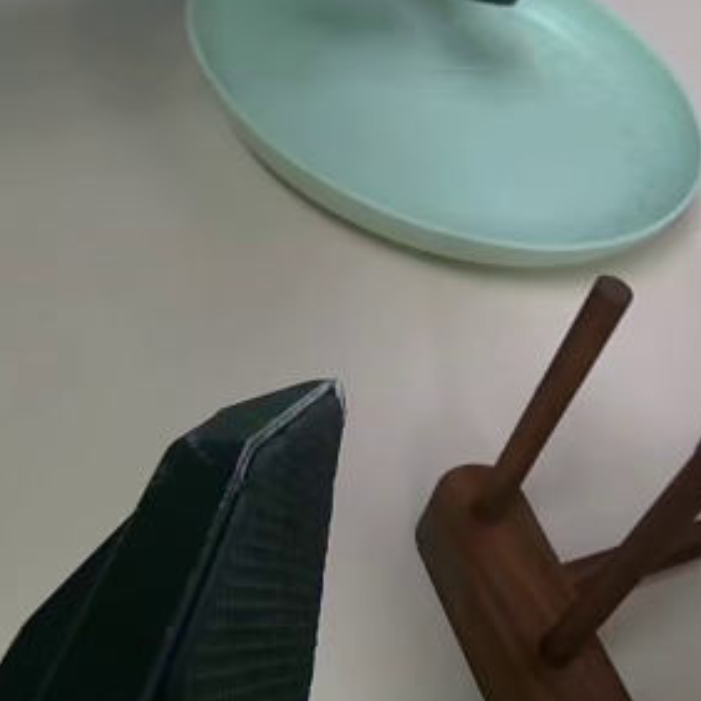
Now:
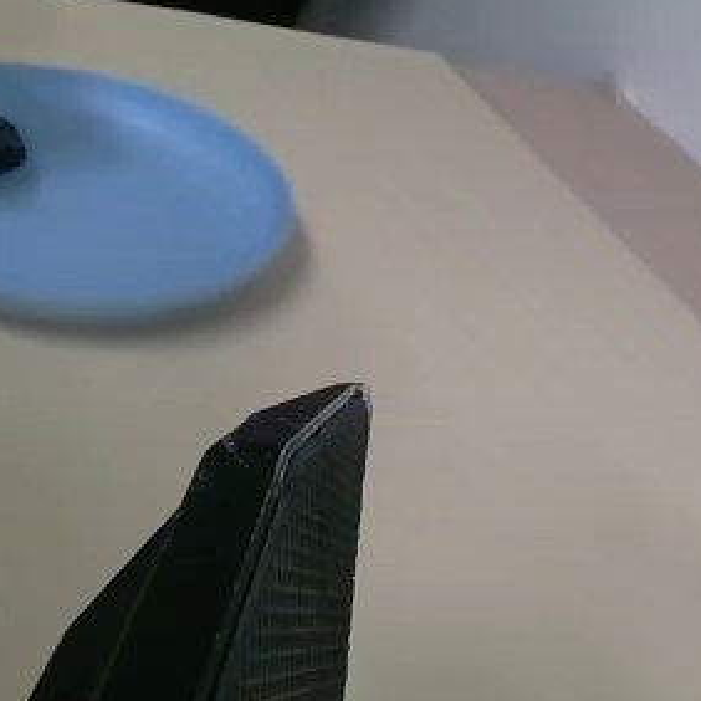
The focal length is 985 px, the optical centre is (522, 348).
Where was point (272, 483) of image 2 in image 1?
on the gripper
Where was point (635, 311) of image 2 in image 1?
out of view
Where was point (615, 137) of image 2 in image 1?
out of view
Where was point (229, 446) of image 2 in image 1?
on the gripper
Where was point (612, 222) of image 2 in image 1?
out of view
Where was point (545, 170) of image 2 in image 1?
out of view
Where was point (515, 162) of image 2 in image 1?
out of view
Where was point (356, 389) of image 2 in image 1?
on the gripper
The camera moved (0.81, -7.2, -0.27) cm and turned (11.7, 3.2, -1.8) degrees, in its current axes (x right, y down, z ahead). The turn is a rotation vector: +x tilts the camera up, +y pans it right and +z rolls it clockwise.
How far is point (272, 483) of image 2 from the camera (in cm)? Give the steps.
In image 1: it moves with the camera, so can't triangulate
Estimated depth ≈ 7.3 cm
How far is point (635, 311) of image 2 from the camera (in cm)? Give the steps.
In image 1: out of view, so can't triangulate
Estimated depth ≈ 58.6 cm
